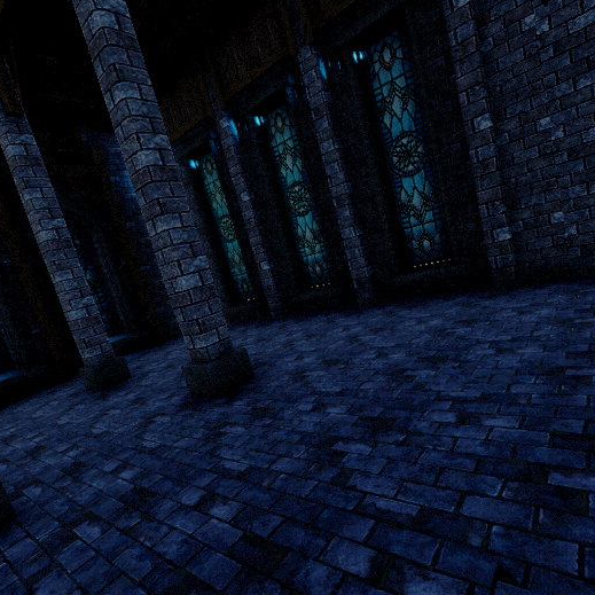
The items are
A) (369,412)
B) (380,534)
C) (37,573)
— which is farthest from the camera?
(369,412)

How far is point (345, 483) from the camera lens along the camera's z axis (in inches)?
96.2

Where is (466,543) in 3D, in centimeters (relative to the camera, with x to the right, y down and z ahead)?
(83, 122, 172)

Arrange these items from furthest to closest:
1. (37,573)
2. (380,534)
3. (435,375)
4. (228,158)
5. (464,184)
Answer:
(228,158) > (464,184) > (435,375) > (37,573) > (380,534)

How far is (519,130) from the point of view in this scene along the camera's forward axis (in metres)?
6.23

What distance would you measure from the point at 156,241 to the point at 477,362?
4.26 meters

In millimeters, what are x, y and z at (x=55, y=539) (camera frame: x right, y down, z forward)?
(-1852, 1861, 2724)

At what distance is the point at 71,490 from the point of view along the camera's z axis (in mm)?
3473

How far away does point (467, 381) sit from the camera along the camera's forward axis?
3.47 meters

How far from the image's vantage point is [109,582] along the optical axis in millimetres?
2120

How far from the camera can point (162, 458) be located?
3632mm

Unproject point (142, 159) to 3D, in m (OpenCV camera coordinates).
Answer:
(-1.95, -1.72, 4.80)

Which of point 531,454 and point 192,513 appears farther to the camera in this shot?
point 192,513

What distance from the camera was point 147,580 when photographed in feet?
6.74

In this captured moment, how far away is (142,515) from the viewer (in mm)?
2727

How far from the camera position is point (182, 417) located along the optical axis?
464 cm

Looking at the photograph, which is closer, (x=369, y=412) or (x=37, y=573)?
(x=37, y=573)

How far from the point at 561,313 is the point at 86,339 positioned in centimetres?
828

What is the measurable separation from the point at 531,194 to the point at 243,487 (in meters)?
6.53

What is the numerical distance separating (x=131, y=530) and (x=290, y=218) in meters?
8.57

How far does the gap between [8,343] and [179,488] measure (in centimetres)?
926

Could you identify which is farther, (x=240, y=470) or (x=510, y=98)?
(x=510, y=98)

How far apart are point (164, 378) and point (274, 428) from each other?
13.9ft
